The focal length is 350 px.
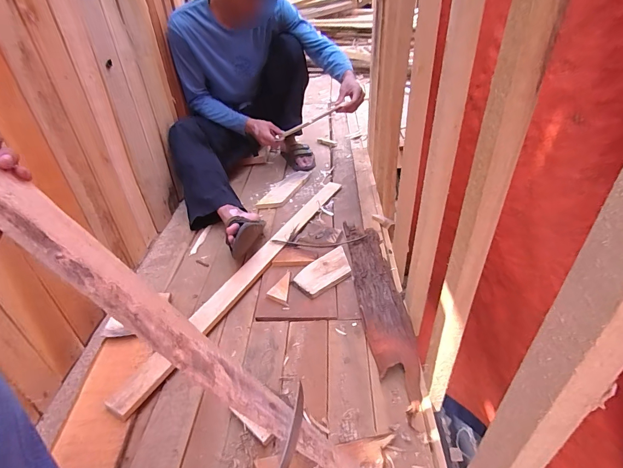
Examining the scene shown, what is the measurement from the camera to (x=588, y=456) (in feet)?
2.623

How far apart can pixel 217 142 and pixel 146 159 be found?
1.234 feet

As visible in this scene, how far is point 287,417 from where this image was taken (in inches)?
18.13

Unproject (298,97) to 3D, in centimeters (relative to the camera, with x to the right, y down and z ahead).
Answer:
(-5.3, -56.7, 145.8)

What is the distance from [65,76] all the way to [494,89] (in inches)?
32.35

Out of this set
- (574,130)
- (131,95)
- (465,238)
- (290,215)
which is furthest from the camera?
(290,215)

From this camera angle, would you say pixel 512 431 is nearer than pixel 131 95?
Yes

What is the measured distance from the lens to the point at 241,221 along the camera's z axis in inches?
36.78

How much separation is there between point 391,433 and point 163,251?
788mm

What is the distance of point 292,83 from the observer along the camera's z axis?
1.417 m

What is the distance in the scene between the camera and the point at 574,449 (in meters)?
0.824

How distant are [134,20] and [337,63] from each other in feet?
2.101

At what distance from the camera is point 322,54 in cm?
128.8

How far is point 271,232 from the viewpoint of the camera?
3.698 ft

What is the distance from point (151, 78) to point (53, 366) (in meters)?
0.862

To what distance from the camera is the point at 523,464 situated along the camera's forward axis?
354 mm

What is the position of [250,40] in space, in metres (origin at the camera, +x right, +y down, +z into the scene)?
(-0.215, -0.681, 1.236)

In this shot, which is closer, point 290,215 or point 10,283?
point 10,283

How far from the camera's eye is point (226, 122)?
4.385 ft

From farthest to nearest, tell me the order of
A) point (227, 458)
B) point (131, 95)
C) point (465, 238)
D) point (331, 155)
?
point (331, 155) > point (131, 95) > point (227, 458) > point (465, 238)

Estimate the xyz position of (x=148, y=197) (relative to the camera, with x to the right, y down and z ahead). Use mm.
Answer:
(-498, -111, 1071)

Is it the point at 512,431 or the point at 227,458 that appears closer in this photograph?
the point at 512,431

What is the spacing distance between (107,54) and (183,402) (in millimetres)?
836
